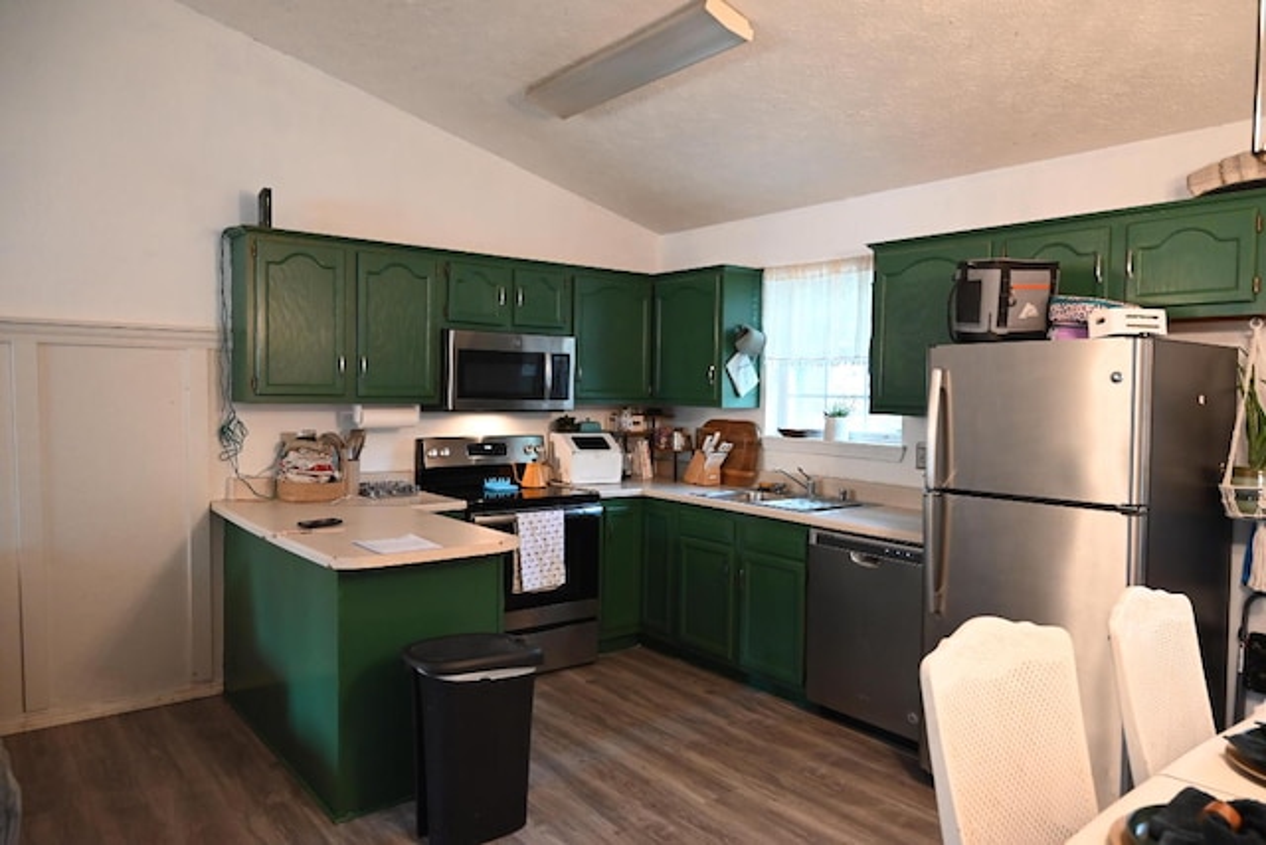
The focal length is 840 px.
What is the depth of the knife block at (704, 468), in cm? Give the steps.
Opposite edges: (684, 471), (721, 478)
Actual size ~ 21.5 cm
Size in pixels = sqrt((721 - 684)**2 + (478 - 471)**2) = 38 px
Distance from the camera = focal length * actual size / size in pixels = 840 * 21.5 / 38 = 475.3 cm
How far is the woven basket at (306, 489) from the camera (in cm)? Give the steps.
Opposite edges: (274, 489), (347, 493)
Actual size ~ 33.4 cm
Size in pixels = sqrt((347 - 274)**2 + (493 - 489)**2) = 73 px
Distance from the camera = focal length * actual size / size in pixels = 840 * 33.4 / 73 = 384.3 cm
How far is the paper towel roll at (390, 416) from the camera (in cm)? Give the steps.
Opposite edges: (351, 417), (420, 417)
Actual size ~ 34.1 cm
Size in pixels = 420 - 351 = 69 px
Distance from the camera = focal length * actual size / size in pixels = 840 * 34.1 / 69 = 415.1 cm
